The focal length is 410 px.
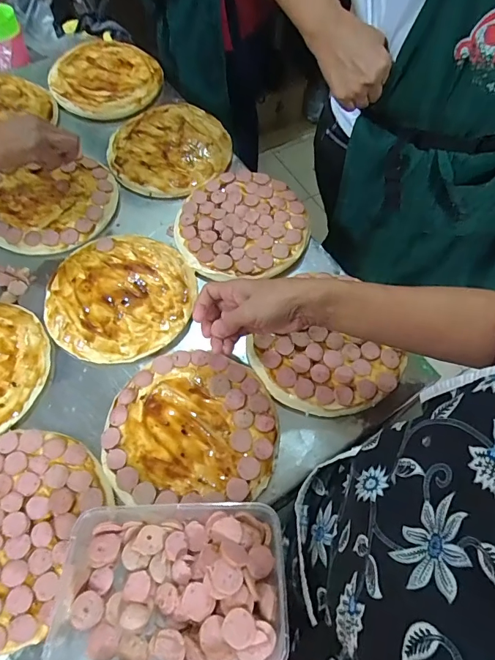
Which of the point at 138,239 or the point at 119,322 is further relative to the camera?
the point at 138,239

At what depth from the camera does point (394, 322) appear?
0.41 metres

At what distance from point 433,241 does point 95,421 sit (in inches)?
26.71

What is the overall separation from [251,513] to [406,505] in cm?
14.8

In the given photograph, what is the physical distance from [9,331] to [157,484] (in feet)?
0.91

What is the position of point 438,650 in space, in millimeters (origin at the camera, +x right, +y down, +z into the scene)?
(81, 136, 174)

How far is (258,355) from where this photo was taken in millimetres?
519

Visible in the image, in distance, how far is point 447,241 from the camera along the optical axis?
0.79m

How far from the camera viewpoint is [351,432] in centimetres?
49.5

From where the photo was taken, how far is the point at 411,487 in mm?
253

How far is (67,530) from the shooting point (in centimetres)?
42.1

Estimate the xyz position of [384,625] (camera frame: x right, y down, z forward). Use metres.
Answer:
(0.067, 0.145, 0.200)

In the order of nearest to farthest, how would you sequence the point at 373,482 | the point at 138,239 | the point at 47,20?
the point at 373,482 → the point at 138,239 → the point at 47,20

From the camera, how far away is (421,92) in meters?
0.54

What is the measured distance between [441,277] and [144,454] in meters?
0.77

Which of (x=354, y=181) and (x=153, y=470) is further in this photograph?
(x=354, y=181)

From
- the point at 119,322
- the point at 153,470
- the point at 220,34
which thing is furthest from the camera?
the point at 220,34

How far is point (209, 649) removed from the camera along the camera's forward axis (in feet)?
0.97

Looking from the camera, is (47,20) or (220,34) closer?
(47,20)

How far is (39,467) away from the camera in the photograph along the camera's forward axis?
1.462 feet

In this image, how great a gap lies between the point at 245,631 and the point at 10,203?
0.64 metres

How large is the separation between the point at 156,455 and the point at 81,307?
226 mm

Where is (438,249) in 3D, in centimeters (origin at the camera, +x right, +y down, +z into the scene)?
(38.2, -16.1, 81.7)
